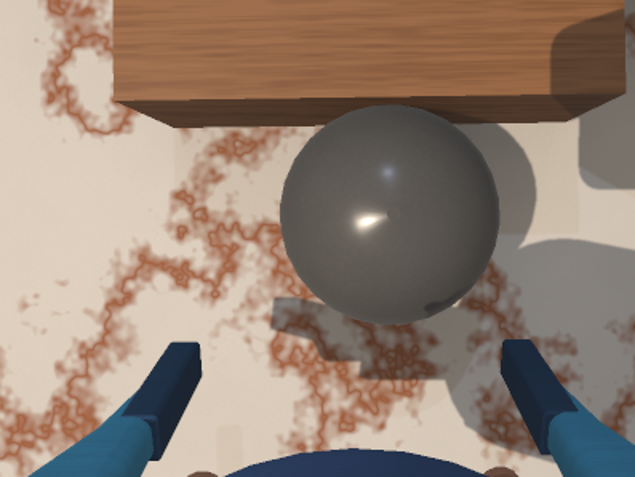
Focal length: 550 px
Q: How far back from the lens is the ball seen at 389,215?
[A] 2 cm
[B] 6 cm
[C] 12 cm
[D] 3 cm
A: C
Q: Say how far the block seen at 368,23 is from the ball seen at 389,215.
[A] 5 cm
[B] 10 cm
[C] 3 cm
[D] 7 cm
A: A
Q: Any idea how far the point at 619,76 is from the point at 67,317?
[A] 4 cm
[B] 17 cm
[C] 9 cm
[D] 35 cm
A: B
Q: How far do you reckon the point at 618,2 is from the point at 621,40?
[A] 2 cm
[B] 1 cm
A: B
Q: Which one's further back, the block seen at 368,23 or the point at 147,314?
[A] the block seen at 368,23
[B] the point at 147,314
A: B
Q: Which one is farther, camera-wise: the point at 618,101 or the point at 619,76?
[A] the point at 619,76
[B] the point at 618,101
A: B
